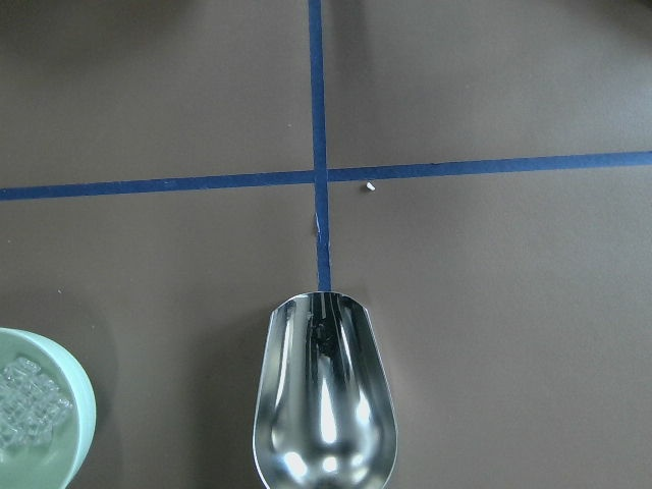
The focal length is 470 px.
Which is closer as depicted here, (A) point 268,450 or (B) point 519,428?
(A) point 268,450

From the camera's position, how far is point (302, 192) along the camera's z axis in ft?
1.204

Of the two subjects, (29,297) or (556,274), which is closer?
(556,274)

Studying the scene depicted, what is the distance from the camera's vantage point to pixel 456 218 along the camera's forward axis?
35.7 cm

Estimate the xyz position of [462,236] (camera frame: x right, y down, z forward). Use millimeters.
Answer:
(102, -5, 356)

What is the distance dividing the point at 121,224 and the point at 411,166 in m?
0.233

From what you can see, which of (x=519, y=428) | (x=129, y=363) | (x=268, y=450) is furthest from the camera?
(x=129, y=363)

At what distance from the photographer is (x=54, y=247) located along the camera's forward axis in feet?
1.246

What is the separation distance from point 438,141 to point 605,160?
124mm

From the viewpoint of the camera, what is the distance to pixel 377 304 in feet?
1.176

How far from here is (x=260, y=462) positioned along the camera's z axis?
12.44 inches

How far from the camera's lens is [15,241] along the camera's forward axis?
0.382 meters

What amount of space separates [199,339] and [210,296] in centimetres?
3.4

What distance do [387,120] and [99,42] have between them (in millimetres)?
245

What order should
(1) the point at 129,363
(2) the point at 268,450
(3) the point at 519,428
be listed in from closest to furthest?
1. (2) the point at 268,450
2. (3) the point at 519,428
3. (1) the point at 129,363

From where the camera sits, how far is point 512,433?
0.346 meters

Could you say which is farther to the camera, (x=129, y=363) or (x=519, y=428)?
(x=129, y=363)

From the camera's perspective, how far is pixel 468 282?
0.354 meters

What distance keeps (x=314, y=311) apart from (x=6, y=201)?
0.884 feet

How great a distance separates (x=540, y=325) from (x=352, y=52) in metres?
0.253

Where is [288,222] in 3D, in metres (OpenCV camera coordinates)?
(-0.030, -0.016, 0.367)

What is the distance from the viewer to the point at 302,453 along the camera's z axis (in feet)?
1.082

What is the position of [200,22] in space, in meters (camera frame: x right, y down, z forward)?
(-0.103, -0.178, 0.380)
